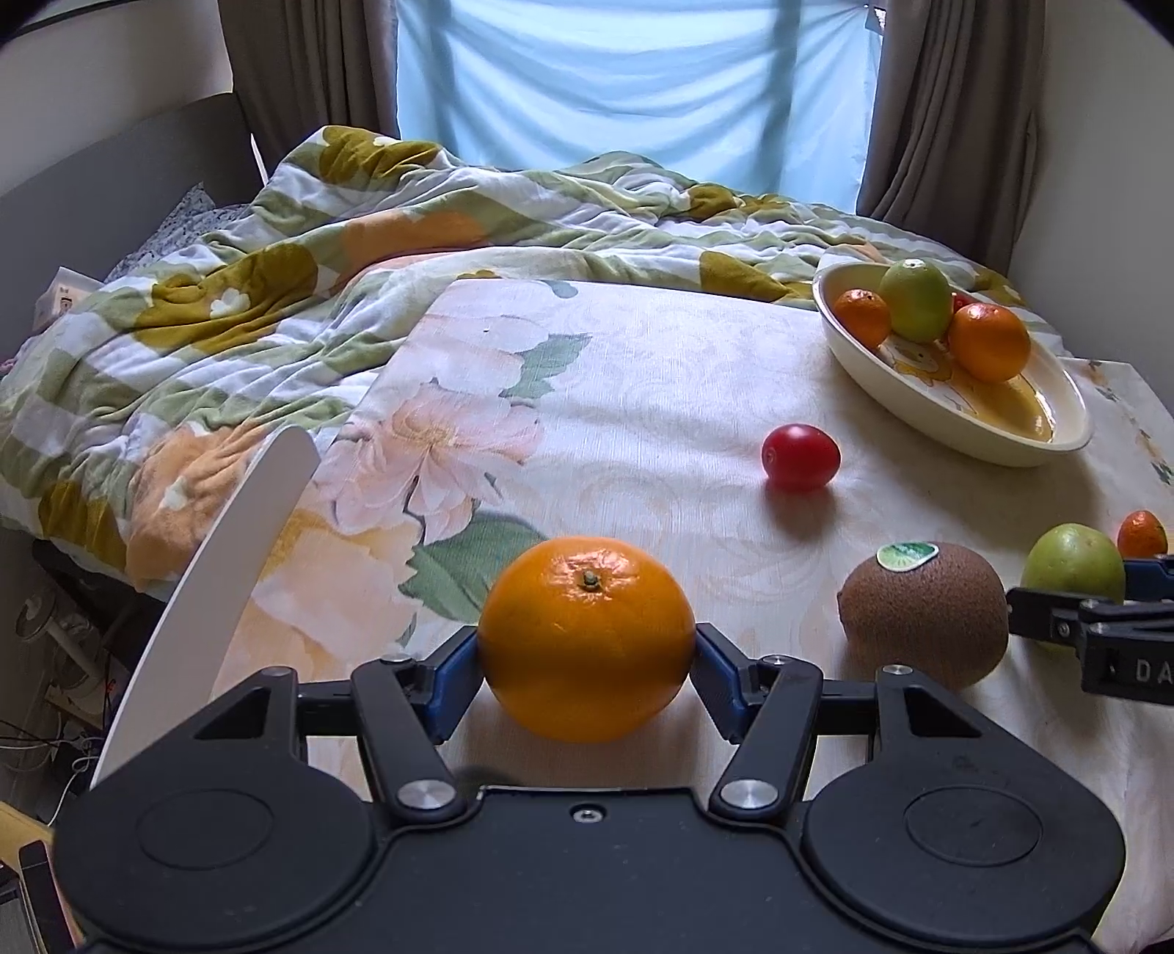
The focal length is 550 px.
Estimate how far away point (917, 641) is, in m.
0.14
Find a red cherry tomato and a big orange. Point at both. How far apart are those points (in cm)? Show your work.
Red cherry tomato: at (800, 459), depth: about 20.1 cm
Big orange: at (585, 630), depth: about 11.8 cm
Difference in the image plane: about 9.5 cm
Depth difference = 20.1 - 11.8 = 8.3 cm
Distance = sqrt(difference in the image plane^2 + depth difference^2) = sqrt(9.5^2 + 8.3^2) = 12.6 cm
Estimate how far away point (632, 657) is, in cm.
11.8
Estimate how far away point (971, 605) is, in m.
0.14
